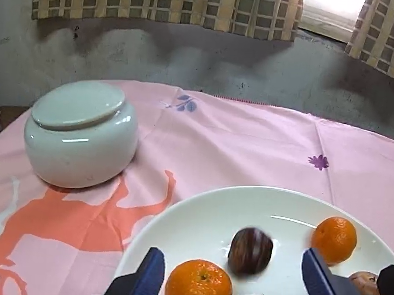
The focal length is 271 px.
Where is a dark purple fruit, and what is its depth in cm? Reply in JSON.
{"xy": [251, 251], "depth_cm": 19.3}
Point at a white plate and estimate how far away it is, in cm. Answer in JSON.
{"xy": [153, 237], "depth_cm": 20.3}
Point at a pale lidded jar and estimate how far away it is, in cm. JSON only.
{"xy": [81, 143], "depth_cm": 22.6}
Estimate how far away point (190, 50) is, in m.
0.82
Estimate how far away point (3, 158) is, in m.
0.25
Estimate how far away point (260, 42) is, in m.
0.80
